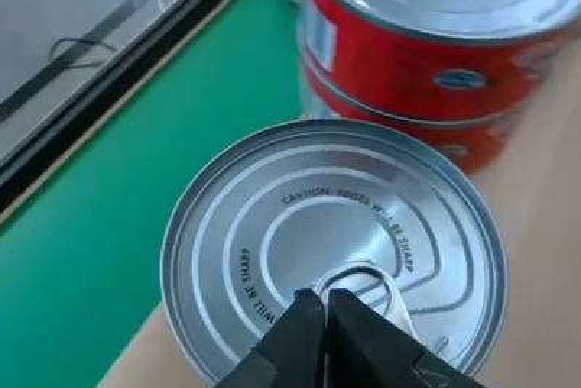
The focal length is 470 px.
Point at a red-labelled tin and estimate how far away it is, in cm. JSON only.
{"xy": [434, 38], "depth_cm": 11.0}
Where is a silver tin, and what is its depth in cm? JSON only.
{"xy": [328, 194], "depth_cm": 12.4}
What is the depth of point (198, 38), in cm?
40.8
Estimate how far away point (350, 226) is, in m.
0.121
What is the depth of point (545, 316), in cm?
13.1
